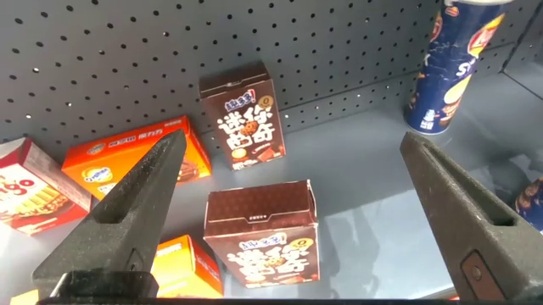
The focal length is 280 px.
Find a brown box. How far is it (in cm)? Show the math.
Location: (263, 232)
Edges: (208, 243), (317, 229)
Apparent span = √((317 - 208)² + (243 - 229)²) = 110 px
True span ≈ 8.6 cm
Distance from the camera = focal length × true span / apparent span = 280 × 8.6 / 110 = 21.9 cm
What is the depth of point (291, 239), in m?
0.23
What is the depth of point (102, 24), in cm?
29.1
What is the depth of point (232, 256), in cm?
24.5
